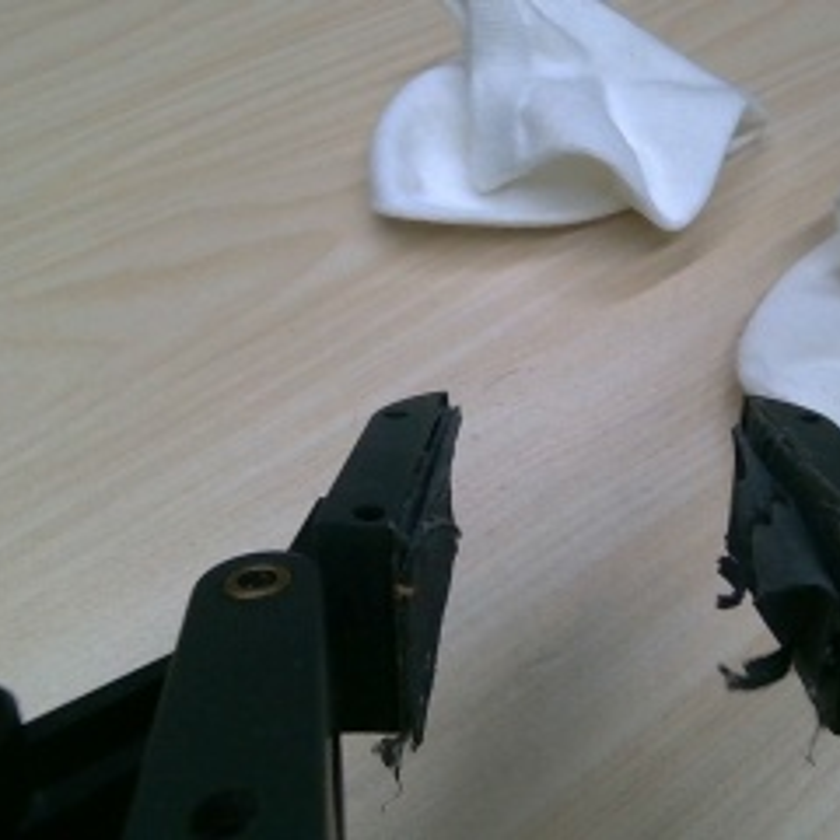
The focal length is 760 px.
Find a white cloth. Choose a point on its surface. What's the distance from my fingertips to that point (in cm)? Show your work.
Where the fingertips would meet: at (597, 470), depth ≈ 11.4 cm
White cloth: at (572, 127), depth ≈ 17.3 cm
Forward = object depth − fingertip depth = 17.3 − 11.4 = 5.9 cm
Right of the fingertips ≈ 0.0 cm
Down from the fingertips ≈ -7.4 cm
Straight-line distance = √(forward² + right² + down²) = √(5.9² + 0.0² + (-7.4)²) = 9.5 cm
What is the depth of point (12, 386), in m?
0.16
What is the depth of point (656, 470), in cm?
15.4
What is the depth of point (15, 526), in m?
0.14
